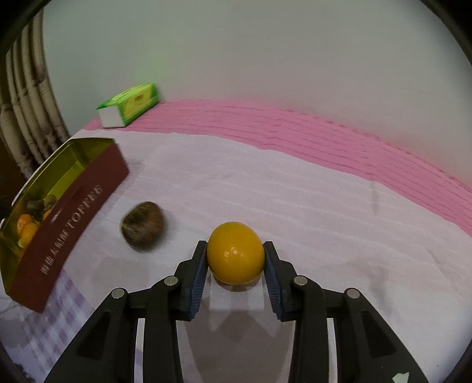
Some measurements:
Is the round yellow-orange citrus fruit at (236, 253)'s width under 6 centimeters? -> yes
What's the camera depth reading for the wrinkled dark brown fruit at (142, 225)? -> 13.0 centimeters
